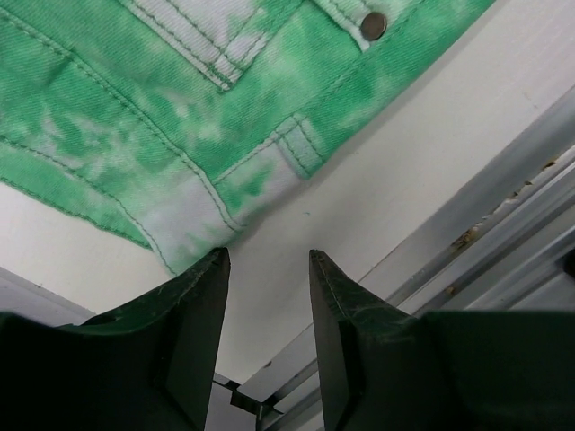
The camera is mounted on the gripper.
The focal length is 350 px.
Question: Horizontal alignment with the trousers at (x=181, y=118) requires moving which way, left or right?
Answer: left

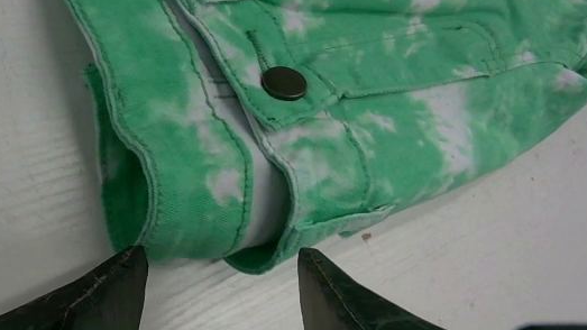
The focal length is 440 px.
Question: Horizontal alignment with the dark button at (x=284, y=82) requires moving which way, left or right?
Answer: right

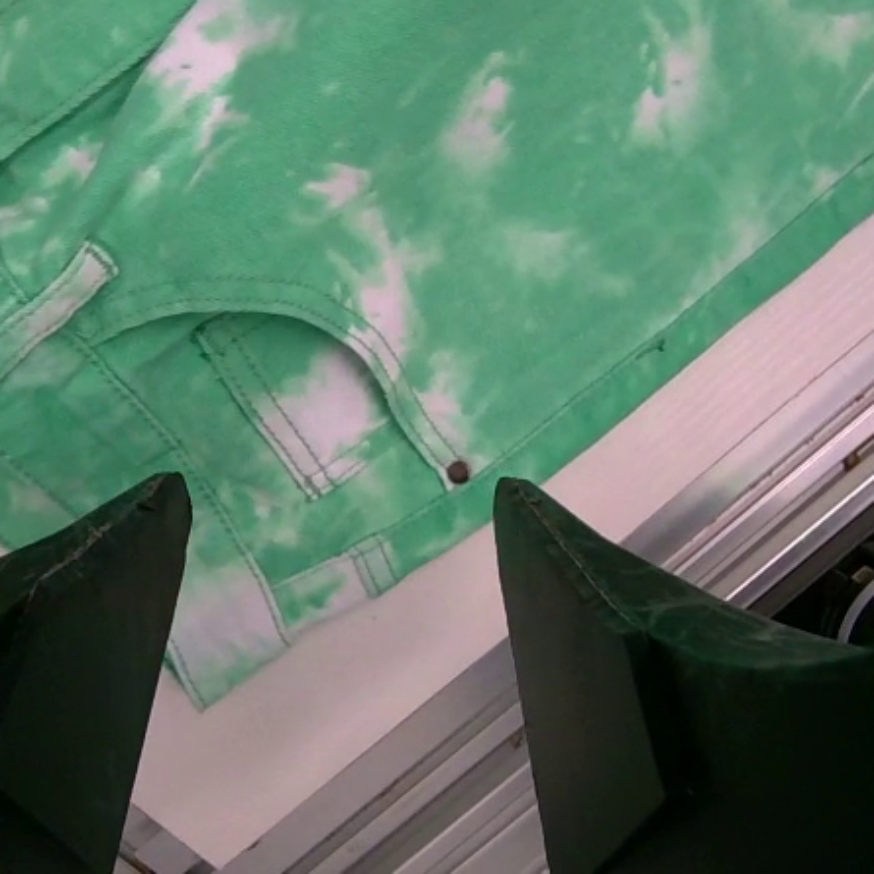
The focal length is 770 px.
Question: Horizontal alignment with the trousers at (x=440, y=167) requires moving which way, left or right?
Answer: right

